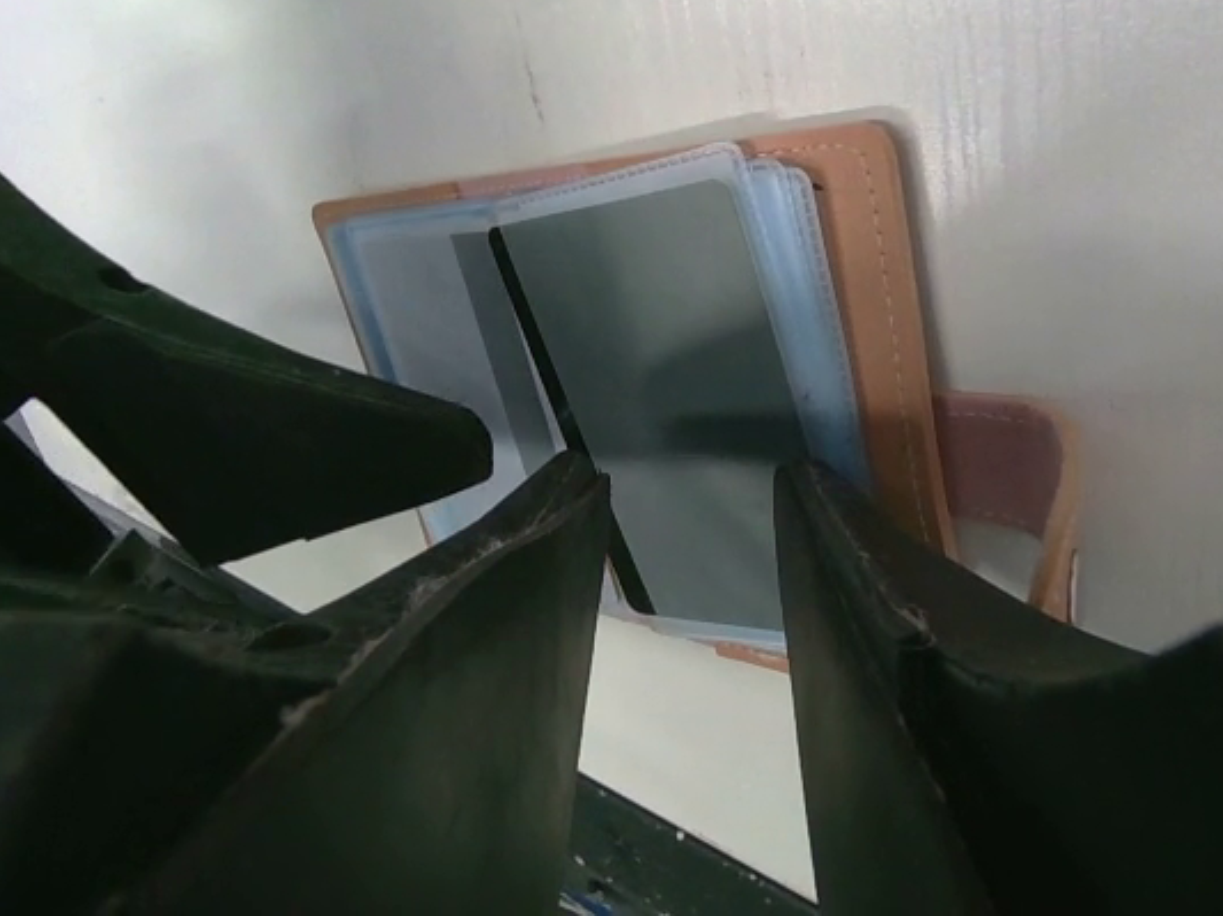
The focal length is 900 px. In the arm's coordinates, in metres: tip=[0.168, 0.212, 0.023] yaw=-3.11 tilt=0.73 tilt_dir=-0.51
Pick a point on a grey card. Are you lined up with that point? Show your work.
Grey card: at (645, 297)
Where the gripper would land if lowered straight down: (732, 440)
Gap right in the picture ≈ -0.019 m
Gap up in the picture ≈ 0.022 m
Picture right, in the arm's axes = (cos(yaw), sin(yaw)) = (cos(-3.11), sin(-3.11)) = (-1.000, -0.032)
Picture up, in the arm's axes = (-sin(yaw), cos(yaw)) = (0.032, -1.000)
Move = gap right * picture right + gap up * picture up = -0.019 * (-1.000, -0.032) + 0.022 * (0.032, -1.000) = (0.020, -0.021) m
Goal = tip + move = (0.168, 0.212) + (0.020, -0.021) = (0.188, 0.191) m
Length of the move = sqrt(0.020^2 + (-0.021)^2) = 0.029 m
Lined up (within 0.02 m)? 0.029 >= 0.02, so no
